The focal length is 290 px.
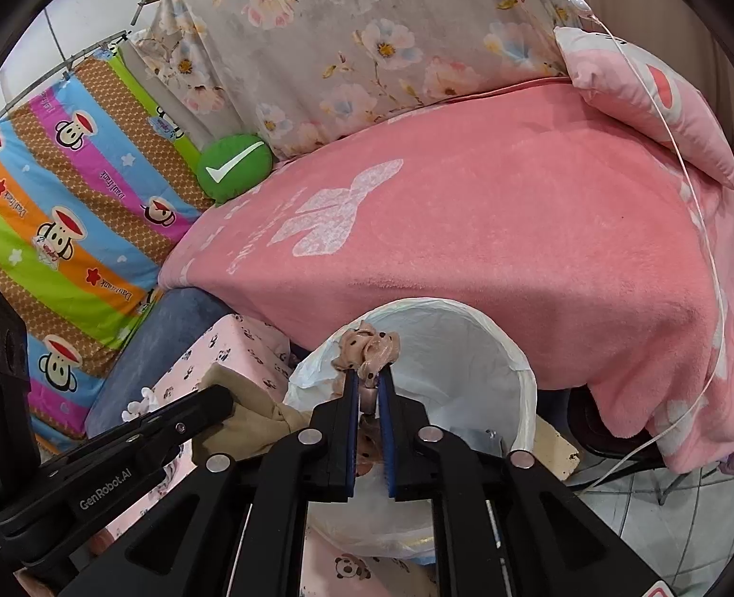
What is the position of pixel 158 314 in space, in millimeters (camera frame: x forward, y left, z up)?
(864, 742, -50)

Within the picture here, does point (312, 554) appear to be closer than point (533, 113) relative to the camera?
Yes

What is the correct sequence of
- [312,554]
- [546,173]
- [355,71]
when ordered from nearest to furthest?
1. [312,554]
2. [546,173]
3. [355,71]

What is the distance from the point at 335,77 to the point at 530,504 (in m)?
1.01

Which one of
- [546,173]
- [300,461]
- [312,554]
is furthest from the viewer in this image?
[546,173]

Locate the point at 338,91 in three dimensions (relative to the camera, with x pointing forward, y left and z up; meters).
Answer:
(0.779, 0.089, 0.664)

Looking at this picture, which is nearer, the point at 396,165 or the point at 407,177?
the point at 407,177

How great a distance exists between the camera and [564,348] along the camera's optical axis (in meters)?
0.26

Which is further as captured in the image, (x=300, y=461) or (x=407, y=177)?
(x=407, y=177)

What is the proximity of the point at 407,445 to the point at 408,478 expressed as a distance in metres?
0.01

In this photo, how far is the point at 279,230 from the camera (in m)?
0.56

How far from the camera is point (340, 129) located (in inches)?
36.51

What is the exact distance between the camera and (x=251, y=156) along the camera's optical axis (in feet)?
3.53

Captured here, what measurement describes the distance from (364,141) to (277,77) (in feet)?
1.45

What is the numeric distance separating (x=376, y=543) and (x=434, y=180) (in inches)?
17.40

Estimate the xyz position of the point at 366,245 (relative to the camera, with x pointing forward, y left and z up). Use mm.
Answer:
(376, 1, 67)

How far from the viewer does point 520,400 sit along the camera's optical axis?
0.621 ft

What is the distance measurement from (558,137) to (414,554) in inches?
20.96

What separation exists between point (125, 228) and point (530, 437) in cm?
127.0

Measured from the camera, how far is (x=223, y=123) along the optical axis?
1.02m

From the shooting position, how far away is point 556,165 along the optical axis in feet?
0.98

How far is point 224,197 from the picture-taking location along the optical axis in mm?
1128

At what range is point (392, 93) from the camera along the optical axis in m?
0.73
